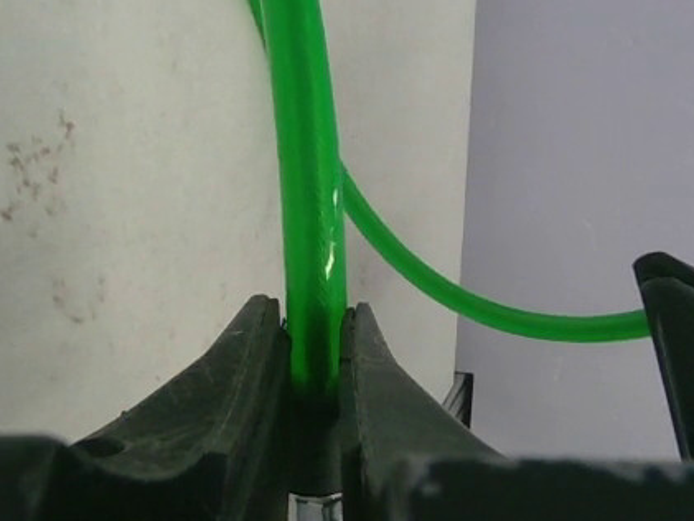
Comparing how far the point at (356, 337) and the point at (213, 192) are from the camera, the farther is the point at (213, 192).
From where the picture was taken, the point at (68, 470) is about 39 millimeters away.
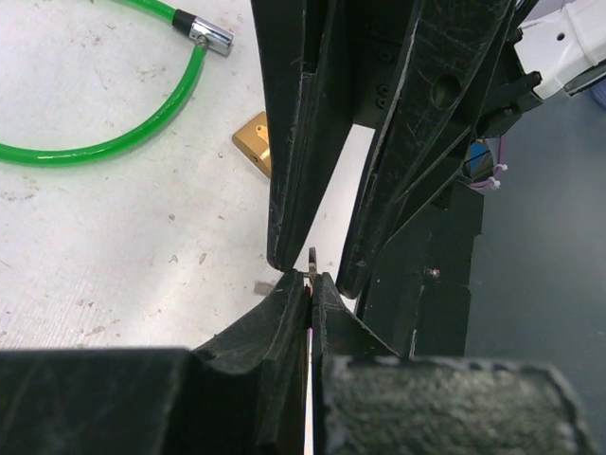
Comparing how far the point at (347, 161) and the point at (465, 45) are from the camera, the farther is the point at (347, 161).
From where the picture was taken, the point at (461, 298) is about 465 millimeters away.
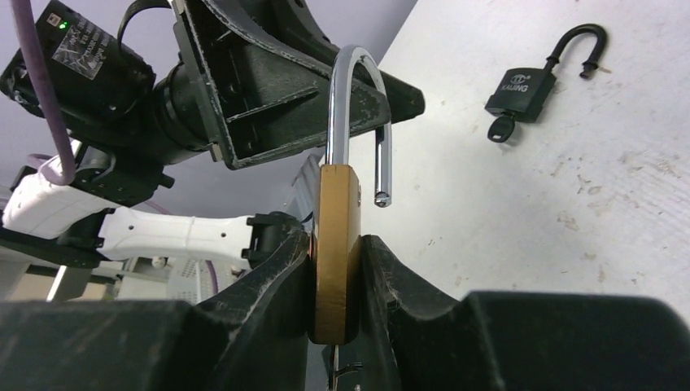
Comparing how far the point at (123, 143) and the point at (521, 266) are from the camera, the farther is the point at (521, 266).
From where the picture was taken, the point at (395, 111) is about 187 millimeters away.
